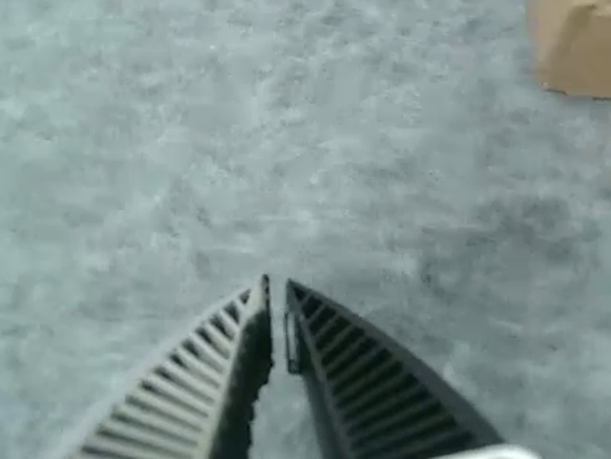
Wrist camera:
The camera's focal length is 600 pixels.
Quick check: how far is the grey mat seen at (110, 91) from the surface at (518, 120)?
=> 13.1 cm
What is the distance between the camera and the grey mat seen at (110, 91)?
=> 19.8 cm
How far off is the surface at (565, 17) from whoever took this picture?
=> 16.9 cm
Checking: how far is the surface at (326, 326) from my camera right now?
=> 11.0 cm
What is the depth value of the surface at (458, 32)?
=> 19.5 cm
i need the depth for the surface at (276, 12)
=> 20.5 cm
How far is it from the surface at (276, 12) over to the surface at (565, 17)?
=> 9.3 cm
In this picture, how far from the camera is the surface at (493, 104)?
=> 18.6 cm
